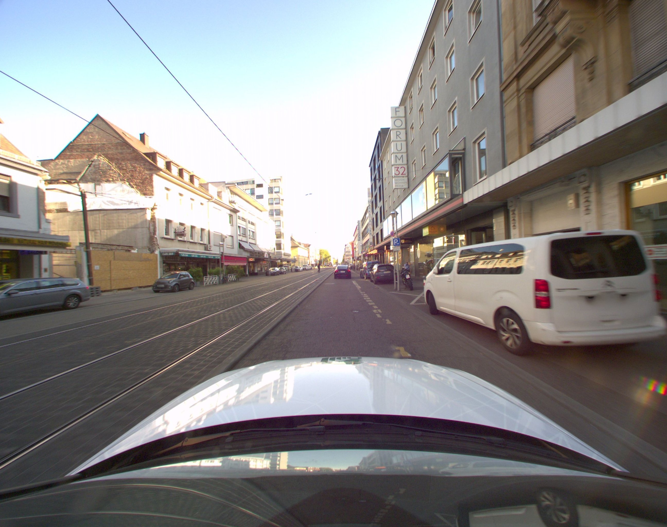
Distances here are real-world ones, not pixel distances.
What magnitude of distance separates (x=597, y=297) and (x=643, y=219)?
534cm

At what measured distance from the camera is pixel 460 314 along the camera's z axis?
5.63 meters

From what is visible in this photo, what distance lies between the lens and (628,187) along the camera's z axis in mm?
5847

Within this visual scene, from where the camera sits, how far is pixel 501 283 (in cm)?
425

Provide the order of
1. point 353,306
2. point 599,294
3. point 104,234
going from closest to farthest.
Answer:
1. point 599,294
2. point 353,306
3. point 104,234

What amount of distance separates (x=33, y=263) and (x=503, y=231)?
23.2m

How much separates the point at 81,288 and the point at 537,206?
1948 cm

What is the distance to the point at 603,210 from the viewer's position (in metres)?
6.09

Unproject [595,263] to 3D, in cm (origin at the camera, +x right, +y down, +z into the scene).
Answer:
(366, 2, 355)

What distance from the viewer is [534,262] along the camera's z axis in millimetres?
3696

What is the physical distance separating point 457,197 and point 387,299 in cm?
498

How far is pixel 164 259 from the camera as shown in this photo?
76.3 feet

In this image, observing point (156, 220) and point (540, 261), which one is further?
point (156, 220)

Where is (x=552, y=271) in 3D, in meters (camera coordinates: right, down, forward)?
(3.07, 0.14, 3.58)

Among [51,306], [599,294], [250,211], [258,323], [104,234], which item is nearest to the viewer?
[599,294]

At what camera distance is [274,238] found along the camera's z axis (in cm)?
6237

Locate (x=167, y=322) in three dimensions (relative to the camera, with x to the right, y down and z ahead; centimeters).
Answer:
(-476, 166, 698)

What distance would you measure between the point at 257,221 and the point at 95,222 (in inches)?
1187

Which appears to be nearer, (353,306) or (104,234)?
(353,306)

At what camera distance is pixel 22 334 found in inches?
240

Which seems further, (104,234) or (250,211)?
(250,211)

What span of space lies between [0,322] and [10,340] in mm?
5434

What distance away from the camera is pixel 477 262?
16.1 feet
